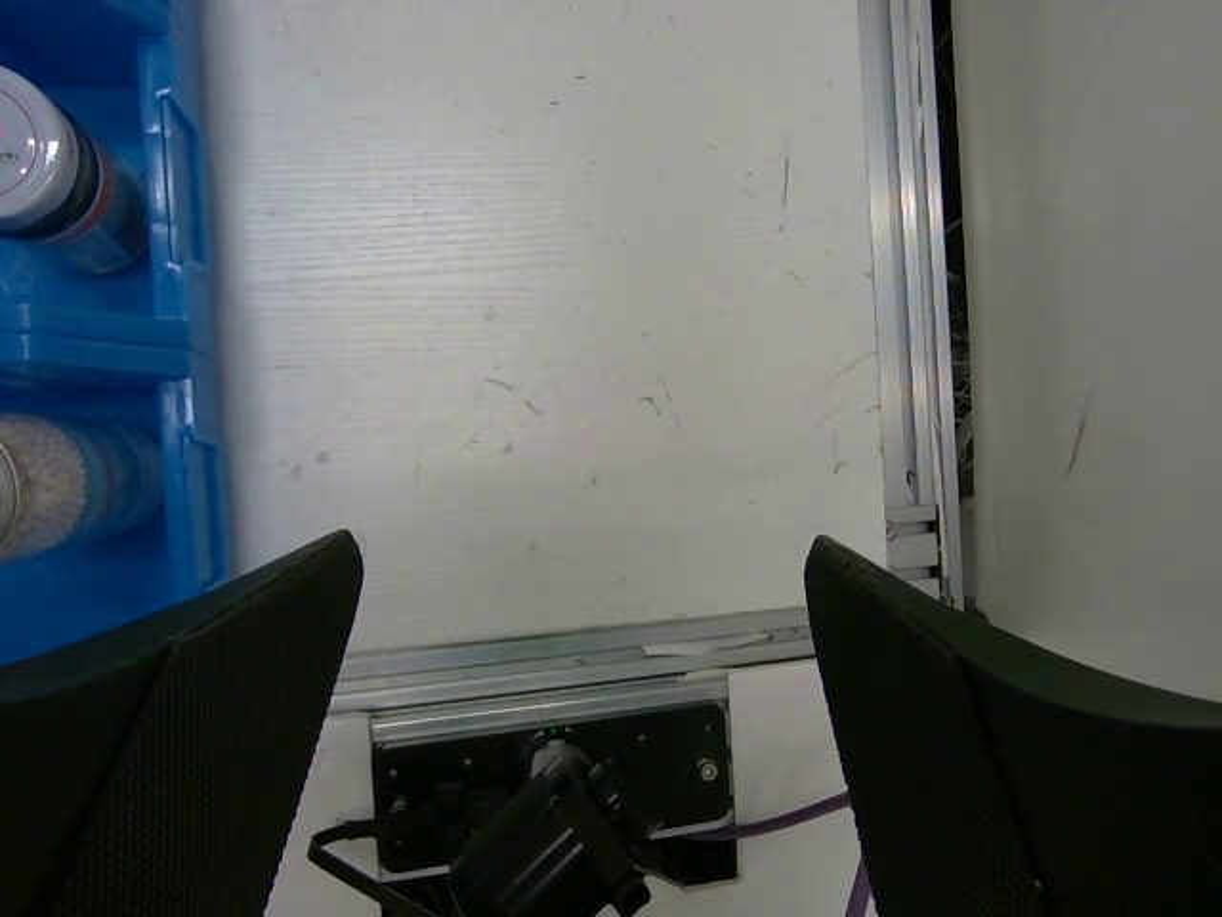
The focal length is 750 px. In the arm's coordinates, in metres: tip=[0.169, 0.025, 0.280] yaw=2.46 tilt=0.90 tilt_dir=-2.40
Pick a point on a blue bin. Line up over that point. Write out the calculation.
Blue bin: pixel (121, 344)
Where the gripper would land: (514, 496)
Error right in the image ≈ -0.166 m
Error up in the image ≈ 0.066 m
Image right, in the arm's axes = (cos(yaw), sin(yaw)) = (cos(2.46), sin(2.46)) = (-0.777, 0.630)
Image up, in the arm's axes = (-sin(yaw), cos(yaw)) = (-0.630, -0.777)
Move = error right * image right + error up * image up = -0.166 * (-0.777, 0.630) + 0.066 * (-0.630, -0.777) = (0.087, -0.156) m
Target = tip + move = (0.169, 0.025) + (0.087, -0.156) = (0.256, -0.131) m
Length of the move = sqrt(0.087^2 + (-0.156)^2) = 0.179 m
Lined up already (within 0.02 m)? 0.179 >= 0.02, so no
